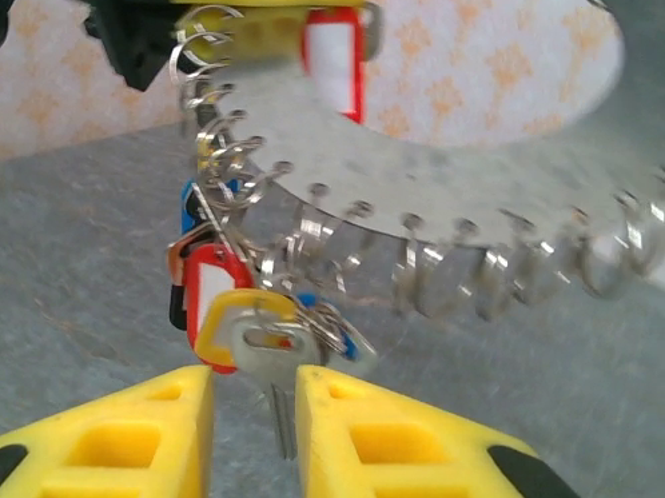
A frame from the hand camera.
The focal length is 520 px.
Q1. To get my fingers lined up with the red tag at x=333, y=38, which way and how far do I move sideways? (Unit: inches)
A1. right by 1.0 in

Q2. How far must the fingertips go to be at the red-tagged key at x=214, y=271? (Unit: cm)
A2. around 5.9 cm

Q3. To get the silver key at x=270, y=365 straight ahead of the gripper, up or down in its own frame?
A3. down

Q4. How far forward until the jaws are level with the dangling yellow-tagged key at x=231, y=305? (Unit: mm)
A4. around 38 mm

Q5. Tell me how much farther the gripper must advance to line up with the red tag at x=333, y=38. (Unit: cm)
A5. around 10.5 cm

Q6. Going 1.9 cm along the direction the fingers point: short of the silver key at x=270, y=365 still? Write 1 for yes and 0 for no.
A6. 1

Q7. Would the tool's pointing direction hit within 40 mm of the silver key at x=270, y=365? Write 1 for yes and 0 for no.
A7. 1

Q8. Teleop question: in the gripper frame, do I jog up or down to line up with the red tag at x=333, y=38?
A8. up

